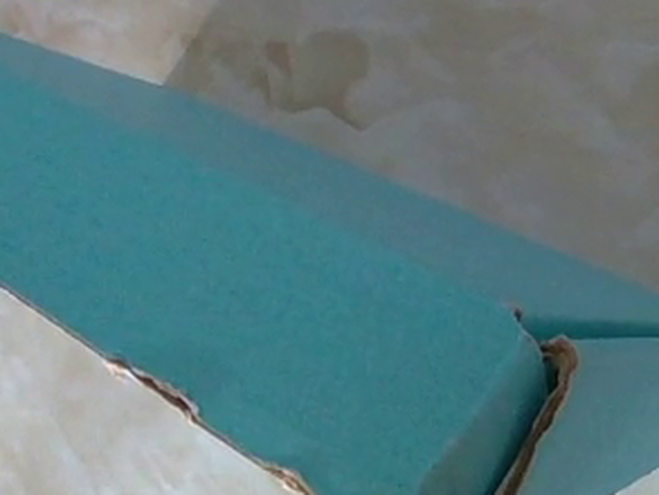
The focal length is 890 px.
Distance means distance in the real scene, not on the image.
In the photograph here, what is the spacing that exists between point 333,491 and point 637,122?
0.502 ft

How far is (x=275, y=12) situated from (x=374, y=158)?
60mm

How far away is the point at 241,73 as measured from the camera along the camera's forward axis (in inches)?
11.16

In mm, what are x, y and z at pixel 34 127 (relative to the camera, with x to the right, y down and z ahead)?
(-43, -18, 136)

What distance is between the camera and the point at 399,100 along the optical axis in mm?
249

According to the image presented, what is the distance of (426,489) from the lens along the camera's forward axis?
0.280ft

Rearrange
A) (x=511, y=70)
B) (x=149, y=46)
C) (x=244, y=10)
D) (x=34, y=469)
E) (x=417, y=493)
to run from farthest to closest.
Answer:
(x=34, y=469) > (x=149, y=46) > (x=244, y=10) > (x=511, y=70) > (x=417, y=493)

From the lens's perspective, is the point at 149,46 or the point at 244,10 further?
the point at 149,46

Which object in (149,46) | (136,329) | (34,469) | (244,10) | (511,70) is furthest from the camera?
(34,469)

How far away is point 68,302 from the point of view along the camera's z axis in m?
0.111

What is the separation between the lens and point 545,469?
0.105 m

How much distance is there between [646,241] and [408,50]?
8.7 centimetres

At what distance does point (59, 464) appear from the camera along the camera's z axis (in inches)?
13.06

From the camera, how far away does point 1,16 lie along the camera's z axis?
1.166ft

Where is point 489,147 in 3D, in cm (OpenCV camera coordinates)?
(4.3, -2.7, 23.3)

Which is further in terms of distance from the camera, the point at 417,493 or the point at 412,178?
the point at 412,178

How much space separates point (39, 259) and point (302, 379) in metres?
0.042

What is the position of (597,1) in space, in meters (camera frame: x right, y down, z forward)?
(0.067, -0.062, 0.215)

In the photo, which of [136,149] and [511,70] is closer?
[136,149]

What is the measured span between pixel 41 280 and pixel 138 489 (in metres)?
0.211

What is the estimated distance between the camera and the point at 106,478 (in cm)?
31.7

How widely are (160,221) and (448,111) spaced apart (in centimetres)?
13.9

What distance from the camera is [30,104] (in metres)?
0.140
